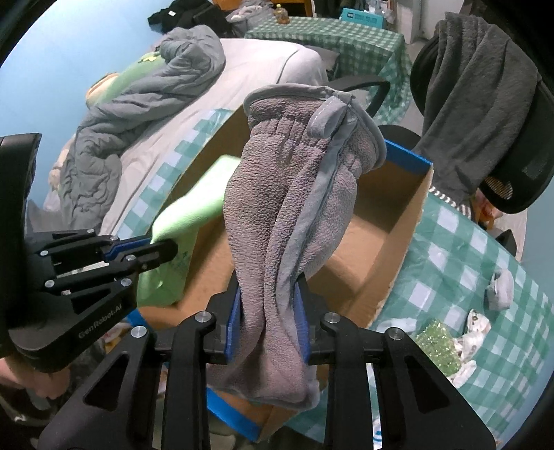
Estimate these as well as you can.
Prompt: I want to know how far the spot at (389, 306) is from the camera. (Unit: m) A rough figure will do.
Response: I'd say 0.23 meters.

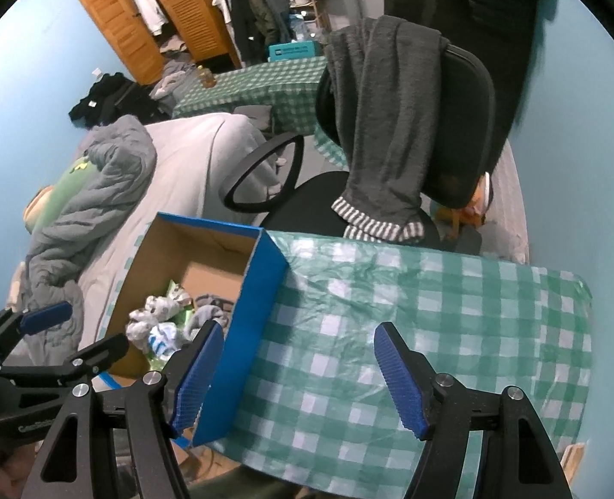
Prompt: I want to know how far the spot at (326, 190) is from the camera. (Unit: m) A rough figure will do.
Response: I'd say 0.78 meters.

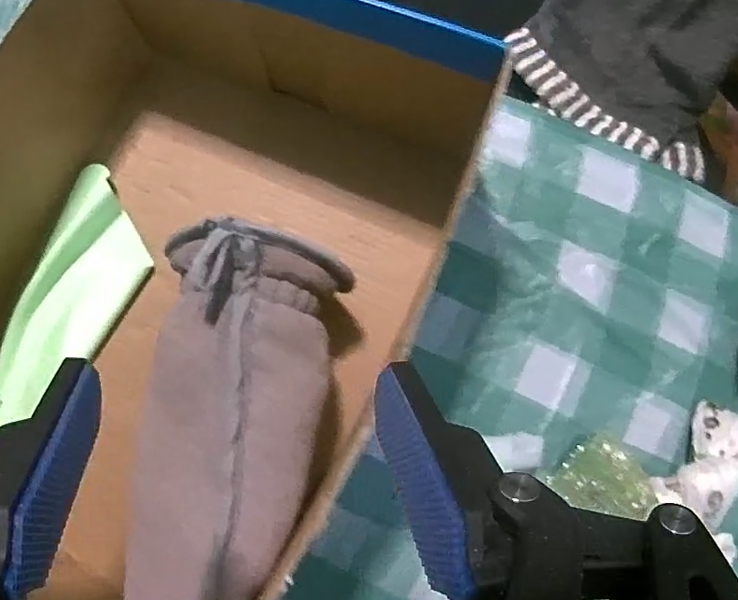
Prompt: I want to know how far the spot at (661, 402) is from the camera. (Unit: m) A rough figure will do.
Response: I'd say 0.29 meters.

